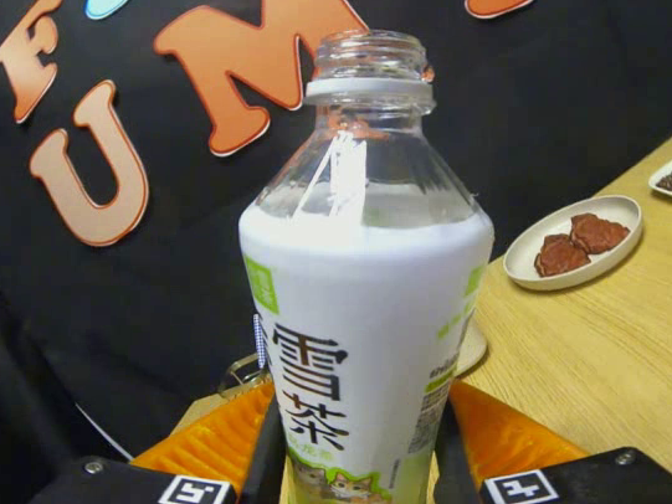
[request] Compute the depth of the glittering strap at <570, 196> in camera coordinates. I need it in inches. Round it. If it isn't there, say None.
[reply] None
[request] Give the pixel coordinates of a white plate. If it isn't there, say None.
[reply] <575, 241>
